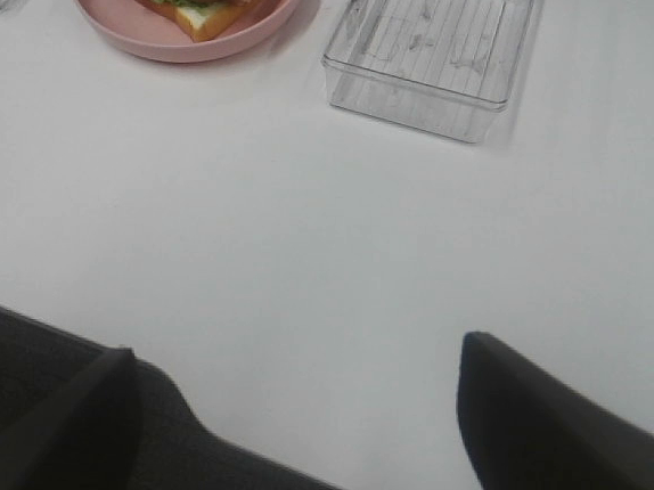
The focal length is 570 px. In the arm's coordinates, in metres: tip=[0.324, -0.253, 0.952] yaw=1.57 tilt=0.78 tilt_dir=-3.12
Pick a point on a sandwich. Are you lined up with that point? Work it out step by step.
Sandwich: pixel (204, 7)
Spot straight below the gripper: (289, 443)
Error right in the picture ≈ -0.066 m
Error up in the picture ≈ 0.335 m
Picture right, in the arm's axes = (cos(yaw), sin(yaw)) = (cos(1.57), sin(1.57)) = (0.001, 1.000)
Picture up, in the arm's axes = (-sin(yaw), cos(yaw)) = (-1.000, 0.001)
Move = error right × picture right + error up × picture up = -0.066 × (0.001, 1.000) + 0.335 × (-1.000, 0.001) = (-0.335, -0.066) m
Goal = tip + move = (0.324, -0.253) + (-0.335, -0.066) = (-0.011, -0.319) m
Distance to move = √((-0.335)² + (-0.066)²) = 0.341 m
Lined up (within 0.02 m)? 0.341 ≥ 0.02, so no
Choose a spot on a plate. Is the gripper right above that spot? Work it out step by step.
Plate: pixel (128, 25)
Spot straight below the gripper: (289, 443)
Error right in the picture ≈ -0.134 m
Error up in the picture ≈ 0.336 m
Picture right, in the arm's axes = (cos(yaw), sin(yaw)) = (cos(1.57), sin(1.57)) = (0.001, 1.000)
Picture up, in the arm's axes = (-sin(yaw), cos(yaw)) = (-1.000, 0.001)
Move = error right × picture right + error up × picture up = -0.134 × (0.001, 1.000) + 0.336 × (-1.000, 0.001) = (-0.336, -0.134) m
Goal = tip + move = (0.324, -0.253) + (-0.336, -0.134) = (-0.012, -0.387) m
Distance to move = √((-0.336)² + (-0.134)²) = 0.362 m
Lined up (within 0.02 m)? 0.362 ≥ 0.02, so no
